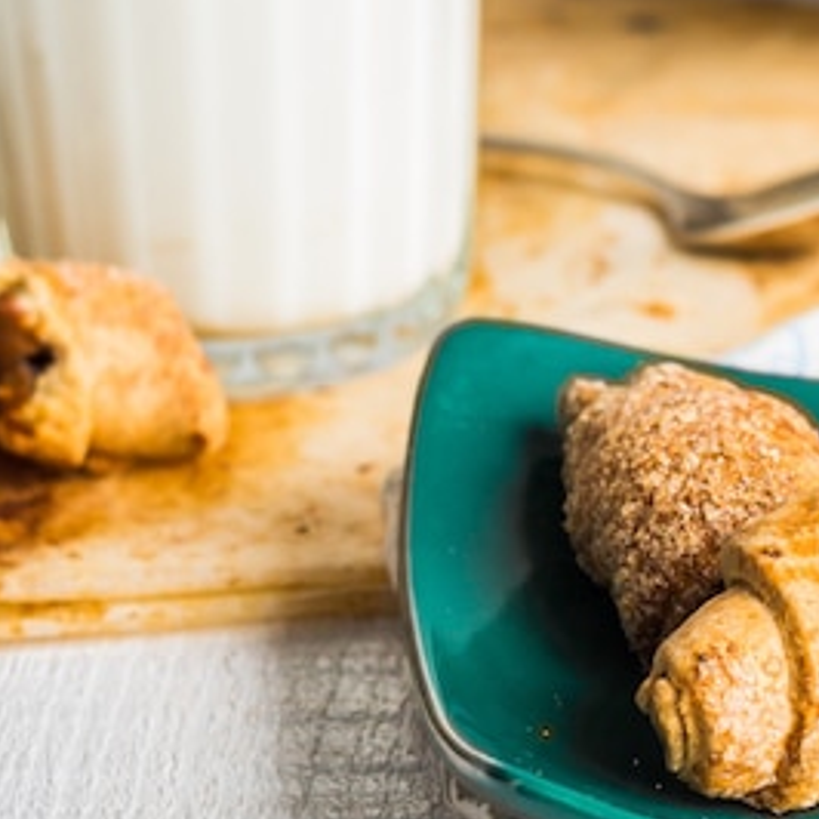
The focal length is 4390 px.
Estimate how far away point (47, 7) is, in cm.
77.6
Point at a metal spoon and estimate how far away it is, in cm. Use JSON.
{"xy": [740, 207], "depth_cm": 86.9}
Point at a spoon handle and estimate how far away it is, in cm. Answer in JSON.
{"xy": [586, 167], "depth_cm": 90.2}
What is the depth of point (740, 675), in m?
0.629
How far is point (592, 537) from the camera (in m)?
0.688
